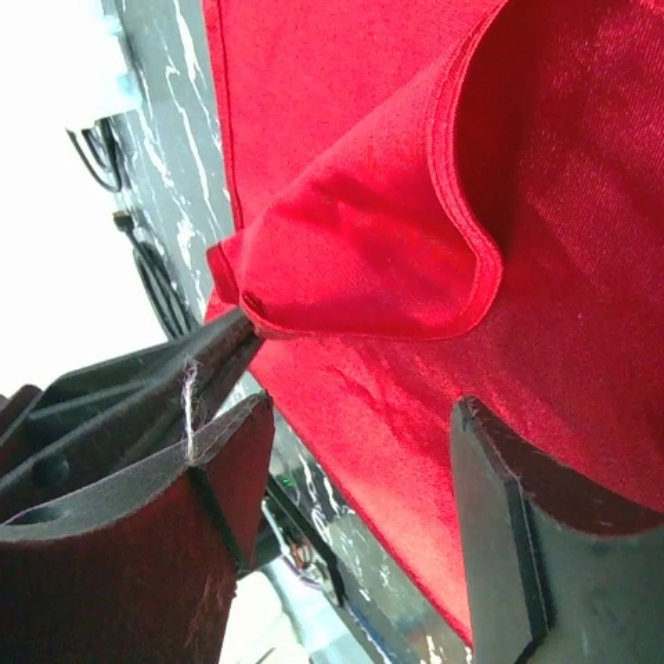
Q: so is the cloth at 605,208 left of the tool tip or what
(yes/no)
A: no
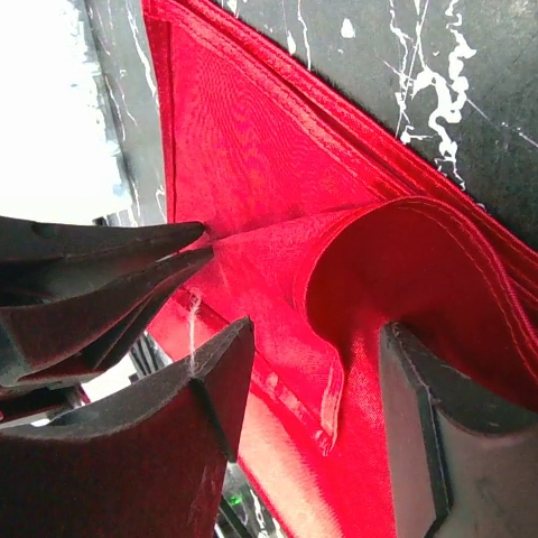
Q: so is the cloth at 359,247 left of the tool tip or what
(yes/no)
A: no
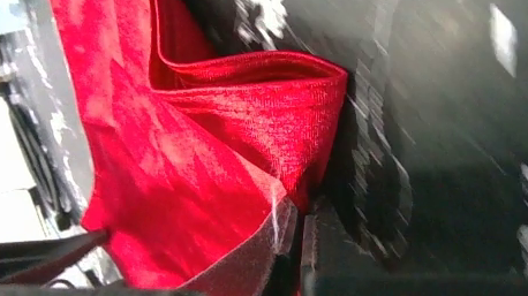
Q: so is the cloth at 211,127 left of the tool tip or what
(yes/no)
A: yes
